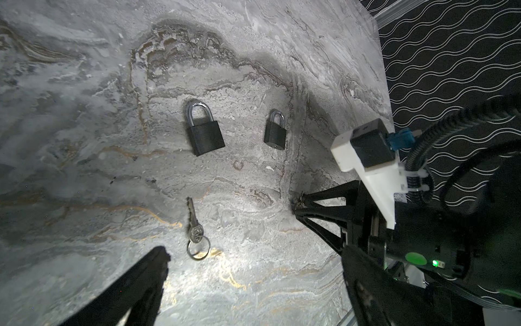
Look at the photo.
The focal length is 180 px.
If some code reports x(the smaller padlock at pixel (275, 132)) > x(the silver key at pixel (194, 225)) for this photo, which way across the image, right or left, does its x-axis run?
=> right
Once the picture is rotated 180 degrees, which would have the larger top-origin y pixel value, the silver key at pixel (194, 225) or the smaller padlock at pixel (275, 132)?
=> the smaller padlock
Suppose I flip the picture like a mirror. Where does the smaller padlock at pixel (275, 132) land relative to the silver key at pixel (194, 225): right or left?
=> left
